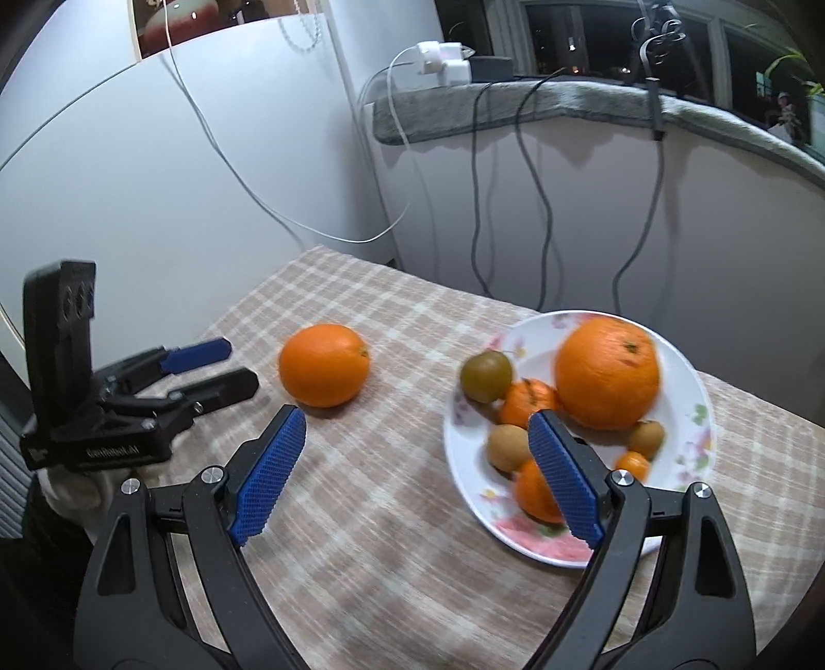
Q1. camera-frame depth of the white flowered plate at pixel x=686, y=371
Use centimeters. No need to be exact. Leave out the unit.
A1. 16

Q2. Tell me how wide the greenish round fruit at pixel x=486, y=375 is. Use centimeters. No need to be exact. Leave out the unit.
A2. 3

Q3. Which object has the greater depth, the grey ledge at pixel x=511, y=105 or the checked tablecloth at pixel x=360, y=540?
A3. grey ledge

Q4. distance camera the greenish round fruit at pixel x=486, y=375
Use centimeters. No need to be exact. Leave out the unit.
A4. 18

